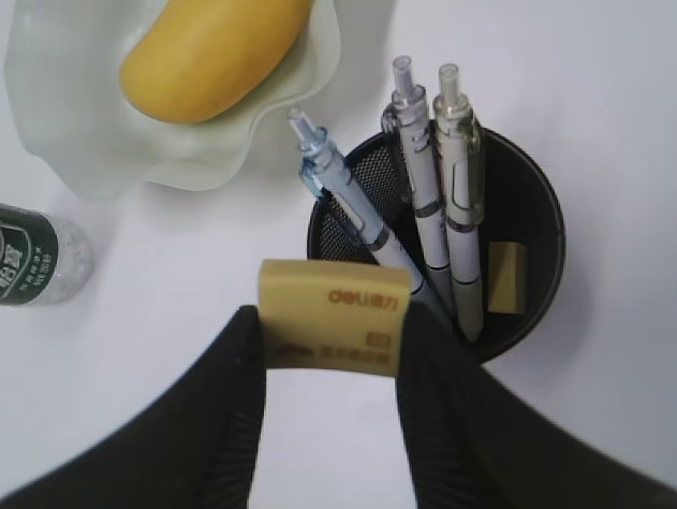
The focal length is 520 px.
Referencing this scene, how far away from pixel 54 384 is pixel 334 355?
11.32 inches

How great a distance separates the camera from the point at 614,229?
0.237m

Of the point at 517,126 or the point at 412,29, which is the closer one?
the point at 517,126

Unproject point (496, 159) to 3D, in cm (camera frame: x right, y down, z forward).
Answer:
(5.3, -3.2, 17.7)

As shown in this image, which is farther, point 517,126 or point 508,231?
point 517,126

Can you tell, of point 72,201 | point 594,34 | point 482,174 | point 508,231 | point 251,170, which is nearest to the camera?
point 482,174

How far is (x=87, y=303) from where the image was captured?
0.330 meters

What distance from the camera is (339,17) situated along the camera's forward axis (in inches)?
11.75

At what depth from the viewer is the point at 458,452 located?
72mm

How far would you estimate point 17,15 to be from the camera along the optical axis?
324mm

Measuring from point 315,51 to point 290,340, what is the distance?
214mm

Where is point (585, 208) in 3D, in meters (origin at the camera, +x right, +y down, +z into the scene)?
(0.113, -0.021, 0.242)

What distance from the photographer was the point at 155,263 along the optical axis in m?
0.318

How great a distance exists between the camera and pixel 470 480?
0.067 m

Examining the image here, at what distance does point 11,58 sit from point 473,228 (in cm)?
30.3

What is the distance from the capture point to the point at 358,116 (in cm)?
28.6

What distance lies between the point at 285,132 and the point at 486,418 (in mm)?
247

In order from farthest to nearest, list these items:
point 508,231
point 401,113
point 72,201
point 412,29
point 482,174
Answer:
point 72,201
point 412,29
point 508,231
point 482,174
point 401,113

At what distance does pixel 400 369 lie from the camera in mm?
112

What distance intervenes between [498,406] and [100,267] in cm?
30.5

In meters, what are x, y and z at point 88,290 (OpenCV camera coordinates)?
(-0.155, 0.022, 0.331)

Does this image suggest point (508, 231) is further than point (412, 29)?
No

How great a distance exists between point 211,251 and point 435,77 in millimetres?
157
